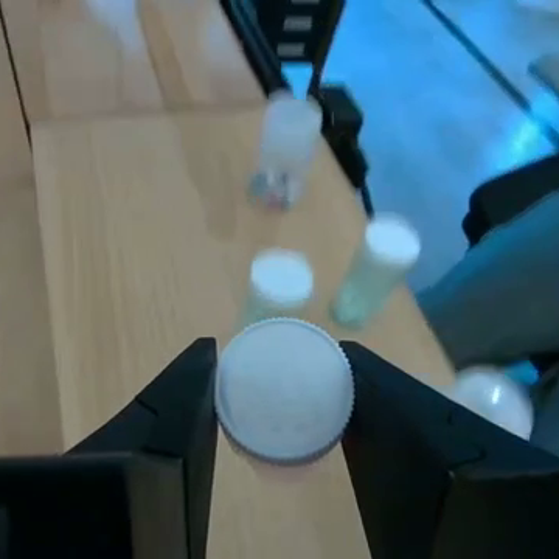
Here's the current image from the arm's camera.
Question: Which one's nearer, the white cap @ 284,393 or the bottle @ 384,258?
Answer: white cap

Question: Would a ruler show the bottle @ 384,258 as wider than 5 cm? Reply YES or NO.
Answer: NO

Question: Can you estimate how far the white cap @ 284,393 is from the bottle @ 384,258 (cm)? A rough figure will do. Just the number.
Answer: 15

